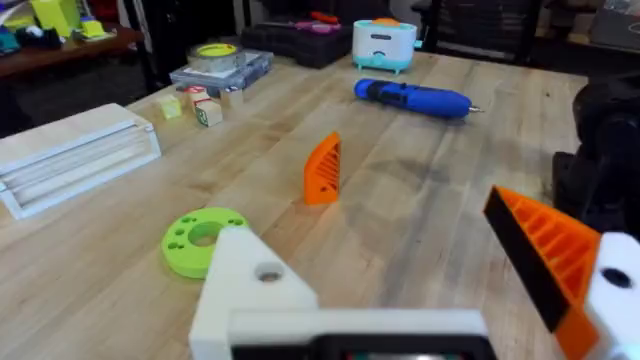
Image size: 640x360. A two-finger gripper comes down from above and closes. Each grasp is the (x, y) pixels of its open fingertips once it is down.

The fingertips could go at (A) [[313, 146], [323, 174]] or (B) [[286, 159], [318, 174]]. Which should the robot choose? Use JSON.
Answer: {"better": "A", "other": "slips"}

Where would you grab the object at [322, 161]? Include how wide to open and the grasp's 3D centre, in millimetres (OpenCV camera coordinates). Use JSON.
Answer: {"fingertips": [[309, 150], [342, 165]], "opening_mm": 49, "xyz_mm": [10, -30, 422]}

